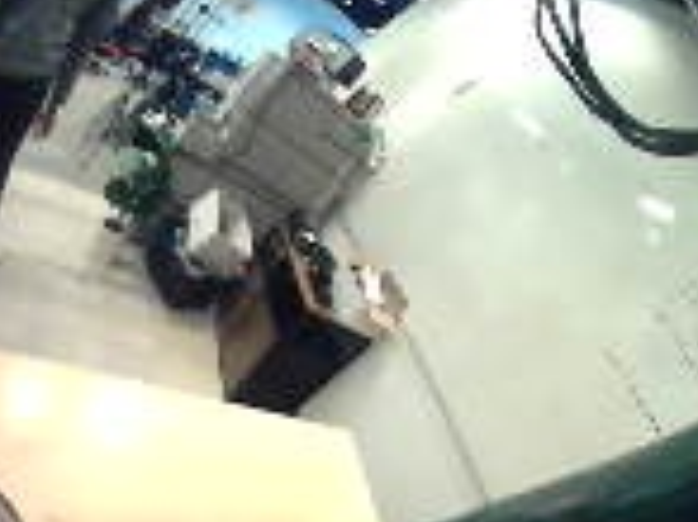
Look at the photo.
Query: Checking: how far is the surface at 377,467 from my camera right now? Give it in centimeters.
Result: The surface at 377,467 sits 131.0 cm from the camera.
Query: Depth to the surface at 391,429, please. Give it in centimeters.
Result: Looking through the camera, the surface at 391,429 is about 137.8 cm away.
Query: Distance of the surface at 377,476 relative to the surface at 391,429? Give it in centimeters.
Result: The vector from the surface at 391,429 to the surface at 377,476 has a length of 21.7 cm.
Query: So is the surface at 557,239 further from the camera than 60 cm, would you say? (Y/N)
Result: Y.
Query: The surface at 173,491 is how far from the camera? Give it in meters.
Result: From the viewpoint of this photo, the surface at 173,491 is 0.469 m away.
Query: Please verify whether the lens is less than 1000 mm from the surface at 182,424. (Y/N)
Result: Y.
